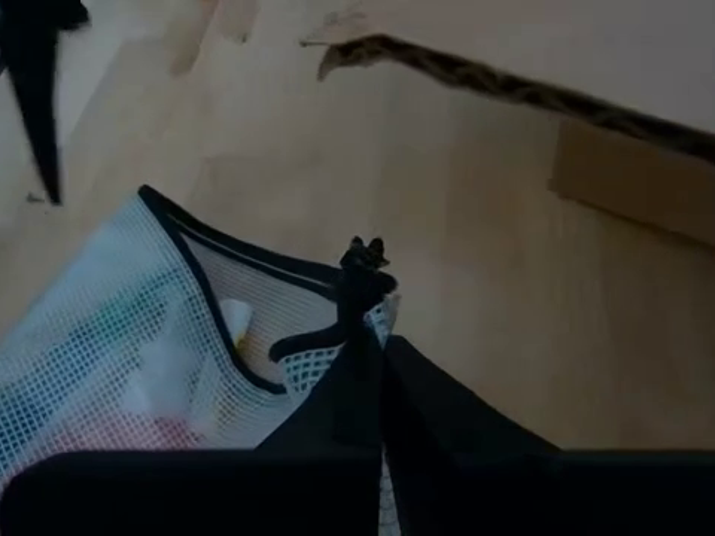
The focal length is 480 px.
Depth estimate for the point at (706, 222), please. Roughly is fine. about 27 centimeters
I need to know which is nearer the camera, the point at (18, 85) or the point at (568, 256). the point at (18, 85)
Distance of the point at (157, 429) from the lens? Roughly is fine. about 25 centimeters
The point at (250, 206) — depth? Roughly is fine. about 33 centimeters
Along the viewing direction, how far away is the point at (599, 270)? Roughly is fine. about 28 centimeters
